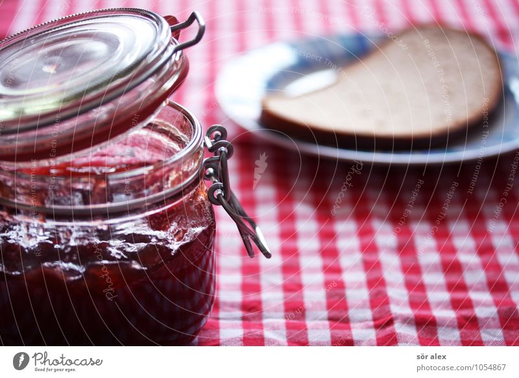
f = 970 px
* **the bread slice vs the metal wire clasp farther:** bread slice
